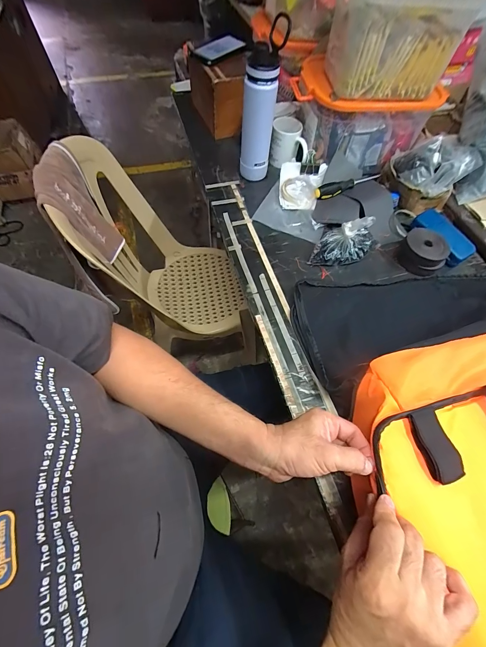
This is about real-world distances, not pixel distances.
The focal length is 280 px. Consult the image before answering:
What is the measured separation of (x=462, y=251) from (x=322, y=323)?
40.9cm

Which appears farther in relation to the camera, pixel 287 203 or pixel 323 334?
pixel 287 203

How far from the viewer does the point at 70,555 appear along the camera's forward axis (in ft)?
0.618

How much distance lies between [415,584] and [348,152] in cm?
86.3

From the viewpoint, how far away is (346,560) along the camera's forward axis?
10.92 inches

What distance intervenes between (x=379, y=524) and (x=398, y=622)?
0.065 metres

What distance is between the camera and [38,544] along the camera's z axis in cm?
17.6

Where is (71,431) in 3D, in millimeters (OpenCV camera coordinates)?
(-133, 84, 219)

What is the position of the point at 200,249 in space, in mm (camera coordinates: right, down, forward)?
(-162, -281, 1100)

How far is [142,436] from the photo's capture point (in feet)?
1.031

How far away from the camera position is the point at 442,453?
1.063 ft

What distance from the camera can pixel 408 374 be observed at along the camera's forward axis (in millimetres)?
405

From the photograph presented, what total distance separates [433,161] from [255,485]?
1.160 metres

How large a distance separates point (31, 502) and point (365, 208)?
2.580 ft

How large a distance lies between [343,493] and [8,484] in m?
0.432

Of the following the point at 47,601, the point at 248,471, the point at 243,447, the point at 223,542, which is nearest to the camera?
the point at 47,601

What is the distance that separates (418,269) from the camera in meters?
0.643

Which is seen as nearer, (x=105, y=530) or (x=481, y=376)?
(x=105, y=530)

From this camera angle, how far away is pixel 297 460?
0.975ft

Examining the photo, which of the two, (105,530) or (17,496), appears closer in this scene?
(17,496)

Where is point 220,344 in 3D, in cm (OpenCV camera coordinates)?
(-10.6, 10.6, 136.2)

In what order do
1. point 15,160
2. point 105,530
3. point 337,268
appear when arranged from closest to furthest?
point 105,530 → point 337,268 → point 15,160

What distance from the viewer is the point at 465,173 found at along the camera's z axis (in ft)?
2.393
